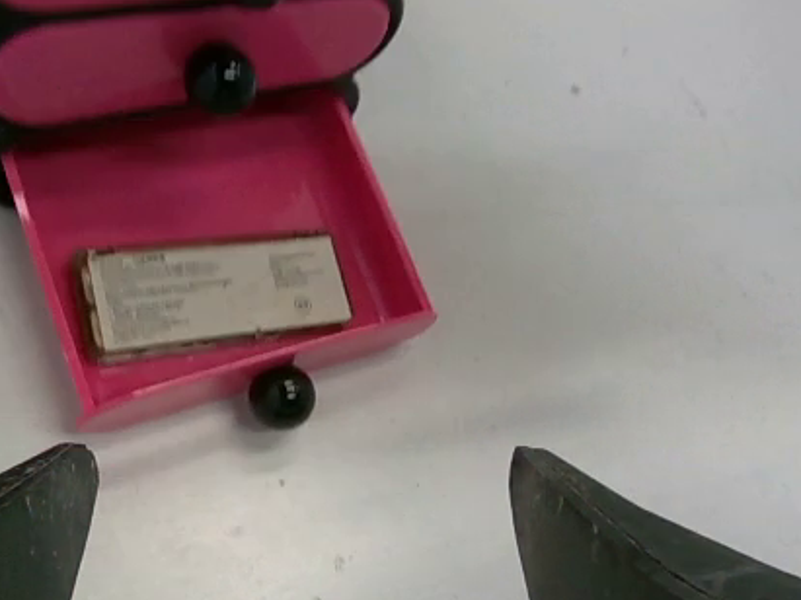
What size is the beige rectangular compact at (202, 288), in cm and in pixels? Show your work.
True span: about 12.2 cm
Opposite edges: (87, 307), (337, 268)
Span in the image = sqrt((337 - 87)^2 + (307 - 268)^2) = 253 px
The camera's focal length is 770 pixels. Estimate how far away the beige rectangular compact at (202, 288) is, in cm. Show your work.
Depth = focal length * true span / span in the image = 770 * 12.2 / 253 = 37.1 cm
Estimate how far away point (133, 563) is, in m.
0.323
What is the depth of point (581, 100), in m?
0.528
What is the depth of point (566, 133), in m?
0.510
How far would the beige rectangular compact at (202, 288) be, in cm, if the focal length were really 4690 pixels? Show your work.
Depth = focal length * true span / span in the image = 4690 * 12.2 / 253 = 226.2 cm
